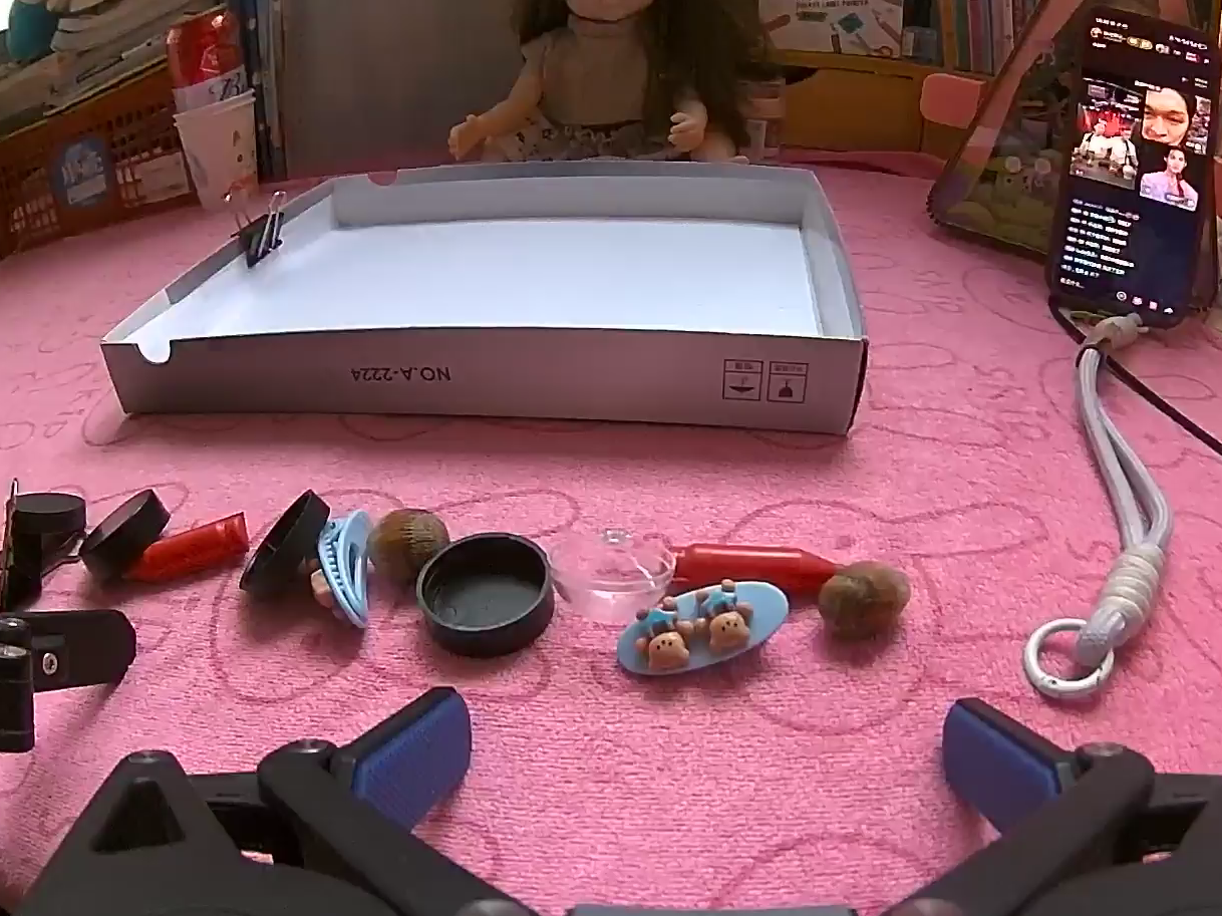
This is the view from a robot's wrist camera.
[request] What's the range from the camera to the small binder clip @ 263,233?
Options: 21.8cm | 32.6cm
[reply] 32.6cm
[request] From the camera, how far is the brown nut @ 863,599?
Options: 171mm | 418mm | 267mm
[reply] 171mm
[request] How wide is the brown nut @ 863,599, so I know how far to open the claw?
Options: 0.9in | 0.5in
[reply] 0.9in
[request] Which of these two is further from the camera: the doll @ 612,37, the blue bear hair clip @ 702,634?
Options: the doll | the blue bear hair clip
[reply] the doll
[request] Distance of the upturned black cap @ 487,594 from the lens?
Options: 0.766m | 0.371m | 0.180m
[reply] 0.180m
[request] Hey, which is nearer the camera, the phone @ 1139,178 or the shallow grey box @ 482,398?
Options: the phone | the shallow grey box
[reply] the shallow grey box
